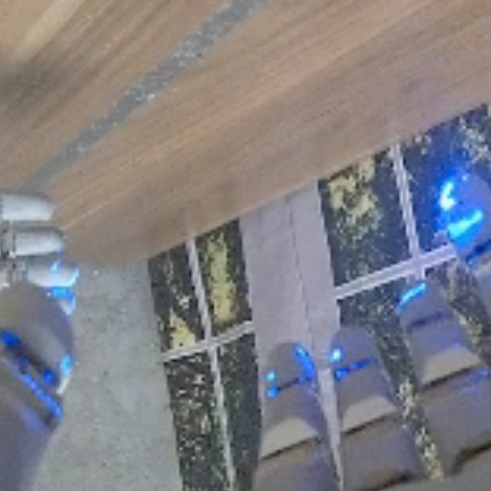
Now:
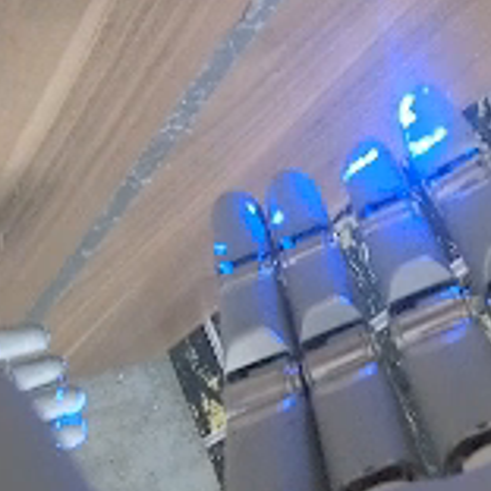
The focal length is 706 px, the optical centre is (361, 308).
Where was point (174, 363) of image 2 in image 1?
[151, 273]
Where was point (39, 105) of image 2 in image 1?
[56, 1]
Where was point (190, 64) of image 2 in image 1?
[211, 0]
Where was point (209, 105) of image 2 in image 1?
[223, 42]
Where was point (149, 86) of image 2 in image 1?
[167, 10]
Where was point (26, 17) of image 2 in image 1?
out of view
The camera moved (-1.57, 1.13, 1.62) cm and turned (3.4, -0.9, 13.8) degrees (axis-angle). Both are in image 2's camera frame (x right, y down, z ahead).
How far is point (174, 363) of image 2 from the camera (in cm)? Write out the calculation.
In image 1: (151, 273)
Lens distortion: small
With the camera's turn undone = (151, 273) rotated by (-3.4, 0.9, -13.8) degrees = (165, 364)
Shift in x = 165 - 174 = -9 px, too small to triangulate
Depth by eye: about 97.1 cm
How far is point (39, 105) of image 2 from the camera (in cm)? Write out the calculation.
In image 1: (56, 1)
Lens distortion: small, but non-square pixels can throw off triangulation
Depth by eye: about 35.0 cm
